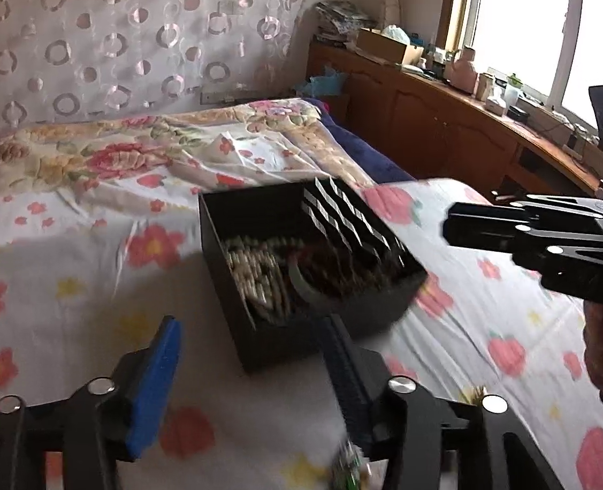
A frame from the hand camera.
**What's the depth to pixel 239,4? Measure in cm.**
153.0 centimetres

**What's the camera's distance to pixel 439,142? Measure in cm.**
141.9 centimetres

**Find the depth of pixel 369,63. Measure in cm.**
161.7 centimetres

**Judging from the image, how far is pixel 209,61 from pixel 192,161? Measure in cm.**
123.2 centimetres

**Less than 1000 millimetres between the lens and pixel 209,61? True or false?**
False

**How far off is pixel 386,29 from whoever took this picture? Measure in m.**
1.517 metres

